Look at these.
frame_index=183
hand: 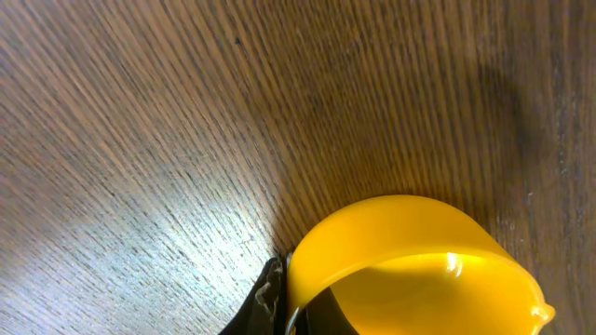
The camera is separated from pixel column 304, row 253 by 8.6 cm.
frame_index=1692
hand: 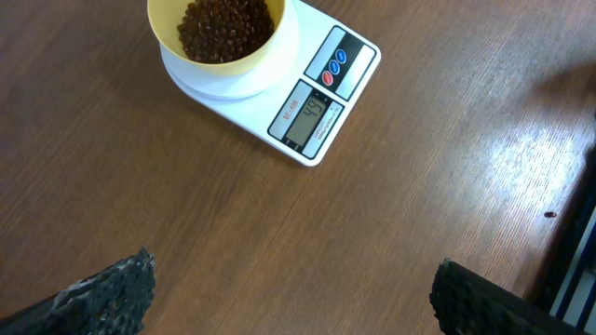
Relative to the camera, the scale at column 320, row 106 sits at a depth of 31.5 cm.
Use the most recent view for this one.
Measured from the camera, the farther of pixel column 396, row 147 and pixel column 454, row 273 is pixel column 396, row 147.
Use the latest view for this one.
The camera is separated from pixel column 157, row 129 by 32.9 cm.
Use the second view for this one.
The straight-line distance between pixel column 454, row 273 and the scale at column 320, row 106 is 24.7 cm.
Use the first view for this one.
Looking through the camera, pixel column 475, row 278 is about 9.9 cm away.
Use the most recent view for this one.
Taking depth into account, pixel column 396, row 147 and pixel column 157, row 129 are 26.0 cm apart.
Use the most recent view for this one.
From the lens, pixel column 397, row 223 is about 31.4 cm away.
